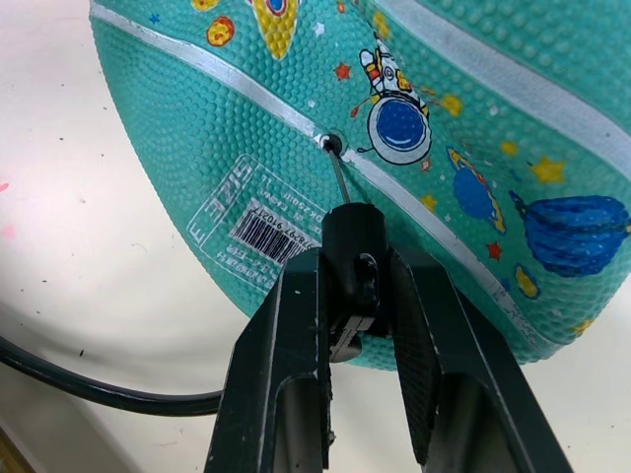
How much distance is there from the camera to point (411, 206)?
11.2cm

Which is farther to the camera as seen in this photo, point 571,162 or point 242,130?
point 242,130

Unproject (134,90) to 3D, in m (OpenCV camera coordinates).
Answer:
(-0.060, -0.047, 0.124)

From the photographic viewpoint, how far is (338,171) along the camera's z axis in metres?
0.12

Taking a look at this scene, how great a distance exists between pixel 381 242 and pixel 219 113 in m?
0.06

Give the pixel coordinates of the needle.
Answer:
(338,176)

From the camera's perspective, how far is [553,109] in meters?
0.07

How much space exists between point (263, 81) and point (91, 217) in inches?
4.96

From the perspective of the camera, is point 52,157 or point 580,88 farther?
point 52,157

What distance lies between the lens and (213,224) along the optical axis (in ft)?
0.40

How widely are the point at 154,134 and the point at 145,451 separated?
0.14 m

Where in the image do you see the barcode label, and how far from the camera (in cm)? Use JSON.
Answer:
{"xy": [257, 215], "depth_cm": 12.3}

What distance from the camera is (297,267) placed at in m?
0.09

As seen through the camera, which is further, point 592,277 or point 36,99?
point 36,99

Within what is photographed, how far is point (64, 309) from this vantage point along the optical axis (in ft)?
0.58

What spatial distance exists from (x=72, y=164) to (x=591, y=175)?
0.22 metres

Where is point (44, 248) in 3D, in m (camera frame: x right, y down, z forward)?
(-0.131, 0.007, 0.183)

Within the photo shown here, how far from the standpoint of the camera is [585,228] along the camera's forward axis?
0.07m

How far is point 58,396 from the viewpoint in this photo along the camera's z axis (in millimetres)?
166
